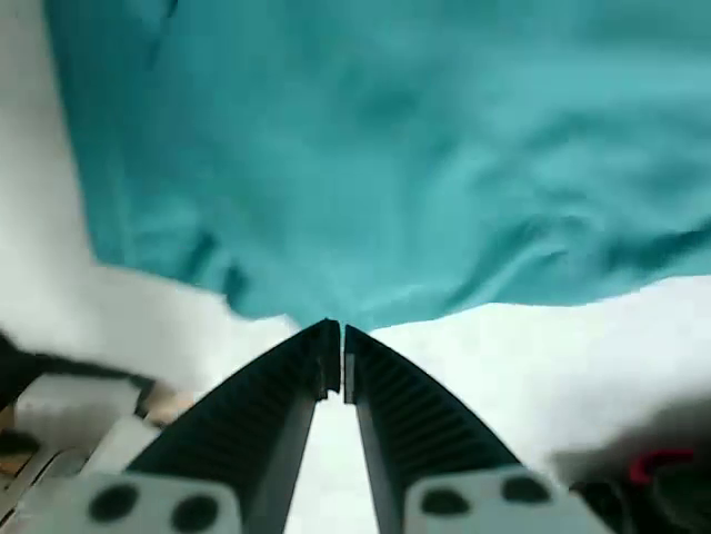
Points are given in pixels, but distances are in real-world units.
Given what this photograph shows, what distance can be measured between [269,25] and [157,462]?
11.8 cm

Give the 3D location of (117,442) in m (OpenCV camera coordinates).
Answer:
(-0.113, 0.079, 0.228)

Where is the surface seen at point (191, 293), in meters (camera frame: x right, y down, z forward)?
(-0.071, 0.010, 0.204)

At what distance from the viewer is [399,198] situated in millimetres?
166

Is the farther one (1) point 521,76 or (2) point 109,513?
(1) point 521,76

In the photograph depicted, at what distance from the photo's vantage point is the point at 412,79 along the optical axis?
146mm

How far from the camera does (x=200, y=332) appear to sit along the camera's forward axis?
0.708ft

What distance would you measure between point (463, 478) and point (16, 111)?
18.6cm

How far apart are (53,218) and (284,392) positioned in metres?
0.144

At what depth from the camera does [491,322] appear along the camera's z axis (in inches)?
7.36

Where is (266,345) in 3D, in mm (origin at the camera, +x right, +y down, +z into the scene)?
(-43, 33, 214)

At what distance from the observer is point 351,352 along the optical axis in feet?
0.419

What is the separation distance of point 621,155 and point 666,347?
0.077 m

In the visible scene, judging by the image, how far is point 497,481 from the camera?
7.7cm

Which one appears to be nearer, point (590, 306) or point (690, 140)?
point (690, 140)

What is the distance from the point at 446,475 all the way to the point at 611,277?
0.372 ft

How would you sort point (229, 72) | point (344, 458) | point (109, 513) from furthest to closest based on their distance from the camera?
point (344, 458), point (229, 72), point (109, 513)

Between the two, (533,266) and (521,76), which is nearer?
(521,76)

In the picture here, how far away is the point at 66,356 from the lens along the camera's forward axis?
240mm

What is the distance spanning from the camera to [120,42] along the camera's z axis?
0.153 m

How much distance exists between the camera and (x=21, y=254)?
208 mm

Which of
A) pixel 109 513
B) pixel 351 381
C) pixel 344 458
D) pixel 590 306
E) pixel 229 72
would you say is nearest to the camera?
pixel 109 513

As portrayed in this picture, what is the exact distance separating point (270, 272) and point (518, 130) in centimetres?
10.1
